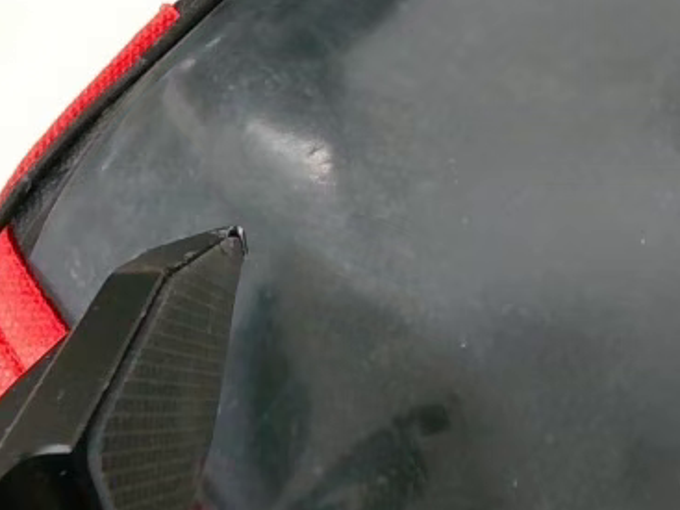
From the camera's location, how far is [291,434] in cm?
10.5

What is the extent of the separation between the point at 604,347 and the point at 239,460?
0.053 m

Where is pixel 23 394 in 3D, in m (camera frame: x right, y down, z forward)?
(-0.028, 0.012, 0.068)

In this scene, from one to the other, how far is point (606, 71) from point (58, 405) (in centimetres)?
9.7

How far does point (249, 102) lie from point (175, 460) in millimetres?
65

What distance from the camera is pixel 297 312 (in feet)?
0.365

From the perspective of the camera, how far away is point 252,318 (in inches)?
4.41

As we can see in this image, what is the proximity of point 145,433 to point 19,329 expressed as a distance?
0.051m

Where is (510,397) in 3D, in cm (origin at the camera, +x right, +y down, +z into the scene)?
(2.4, 2.0, 10.2)

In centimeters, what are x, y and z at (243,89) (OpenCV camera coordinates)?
(-1.6, -2.9, 12.6)

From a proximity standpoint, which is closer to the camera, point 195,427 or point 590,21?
point 195,427

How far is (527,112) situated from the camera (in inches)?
4.64

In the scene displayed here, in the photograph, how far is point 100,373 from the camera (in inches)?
2.73

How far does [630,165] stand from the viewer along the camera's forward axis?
0.112 m

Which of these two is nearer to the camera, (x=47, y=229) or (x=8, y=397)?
(x=8, y=397)

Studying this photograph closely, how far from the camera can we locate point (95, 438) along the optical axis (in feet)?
0.211

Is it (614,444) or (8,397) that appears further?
(614,444)

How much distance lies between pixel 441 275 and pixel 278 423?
0.032 metres

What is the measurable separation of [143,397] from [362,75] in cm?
7.2

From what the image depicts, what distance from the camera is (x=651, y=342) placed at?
0.101 m

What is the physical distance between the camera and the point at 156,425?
0.245 feet
